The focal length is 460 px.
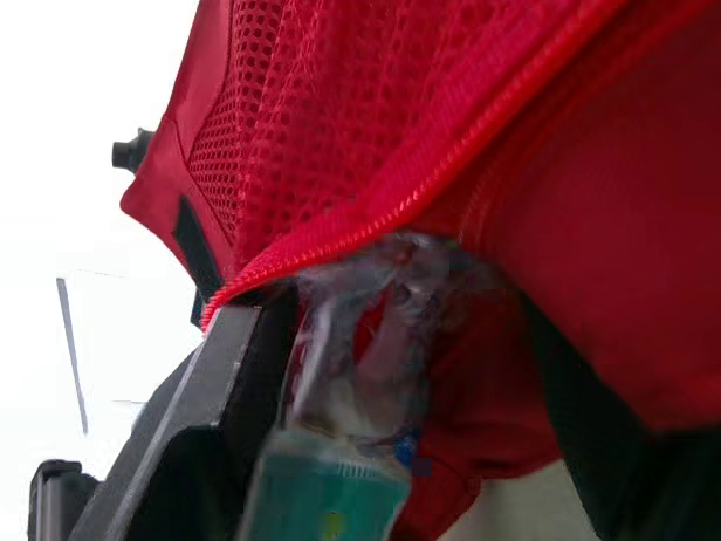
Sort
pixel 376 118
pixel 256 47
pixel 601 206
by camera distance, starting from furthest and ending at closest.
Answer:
pixel 256 47 → pixel 376 118 → pixel 601 206

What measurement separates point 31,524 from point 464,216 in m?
0.144

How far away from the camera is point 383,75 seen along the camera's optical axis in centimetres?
8.2

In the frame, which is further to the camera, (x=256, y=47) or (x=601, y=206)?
(x=256, y=47)

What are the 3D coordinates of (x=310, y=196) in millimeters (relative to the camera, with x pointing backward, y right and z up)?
(-93, -10, 15)

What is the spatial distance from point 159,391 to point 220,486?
1.6 centimetres

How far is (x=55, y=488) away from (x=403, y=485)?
3.97 inches

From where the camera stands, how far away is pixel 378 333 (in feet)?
0.322

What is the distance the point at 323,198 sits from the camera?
9.3 cm

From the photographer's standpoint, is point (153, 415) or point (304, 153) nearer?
point (153, 415)

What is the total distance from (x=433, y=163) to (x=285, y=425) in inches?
2.08

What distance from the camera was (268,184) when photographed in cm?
9.4

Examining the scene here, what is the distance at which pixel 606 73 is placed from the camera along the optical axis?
0.052m

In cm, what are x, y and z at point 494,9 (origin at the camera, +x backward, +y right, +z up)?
(-6.3, 1.9, 3.6)

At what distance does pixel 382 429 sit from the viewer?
0.324ft

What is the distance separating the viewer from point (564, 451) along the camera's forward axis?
71 millimetres

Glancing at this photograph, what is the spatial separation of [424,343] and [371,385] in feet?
0.049

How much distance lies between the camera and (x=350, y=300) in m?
0.093

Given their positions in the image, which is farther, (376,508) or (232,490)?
(376,508)

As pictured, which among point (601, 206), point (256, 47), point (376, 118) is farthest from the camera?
point (256, 47)

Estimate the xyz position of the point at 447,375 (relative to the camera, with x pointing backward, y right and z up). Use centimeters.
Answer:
(-11.3, 2.2, -2.6)

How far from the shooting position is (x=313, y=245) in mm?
80

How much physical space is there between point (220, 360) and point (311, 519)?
0.126ft
